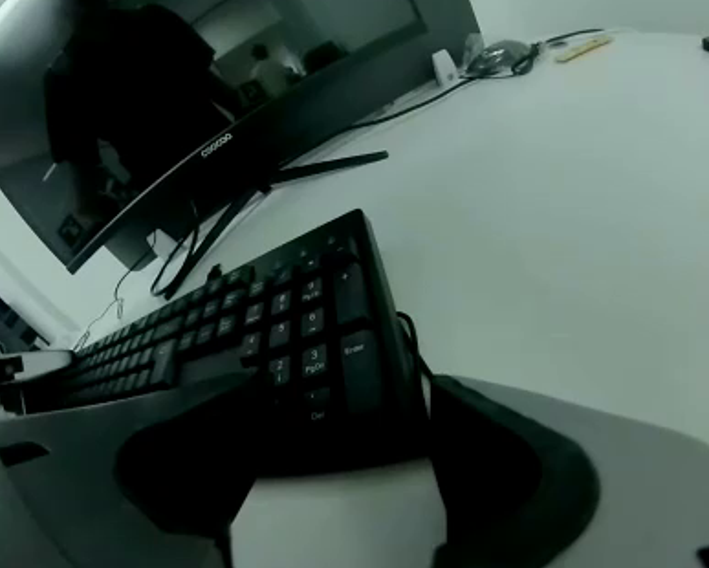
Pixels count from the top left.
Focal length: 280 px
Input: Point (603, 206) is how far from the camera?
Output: around 12.9 cm
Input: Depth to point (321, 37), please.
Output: around 24.7 cm
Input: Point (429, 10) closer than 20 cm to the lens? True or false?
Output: false
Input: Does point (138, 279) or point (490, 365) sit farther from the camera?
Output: point (138, 279)
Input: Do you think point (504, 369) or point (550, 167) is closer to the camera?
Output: point (504, 369)
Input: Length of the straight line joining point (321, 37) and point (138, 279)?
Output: around 52.9 cm
